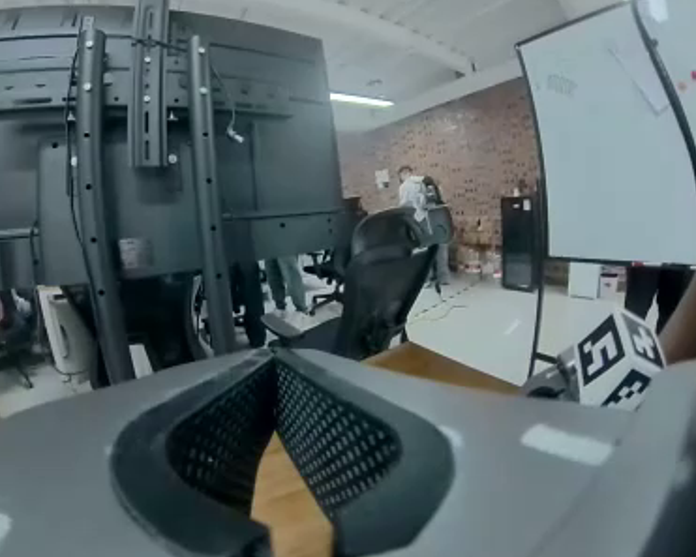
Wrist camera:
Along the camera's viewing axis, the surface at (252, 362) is 4 in out.
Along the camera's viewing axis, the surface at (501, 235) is 127 in out.
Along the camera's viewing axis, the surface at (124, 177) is 16 in out.
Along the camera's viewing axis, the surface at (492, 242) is 137 in out.
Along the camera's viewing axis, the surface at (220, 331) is 20 in out.
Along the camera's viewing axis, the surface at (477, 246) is 143 in out.
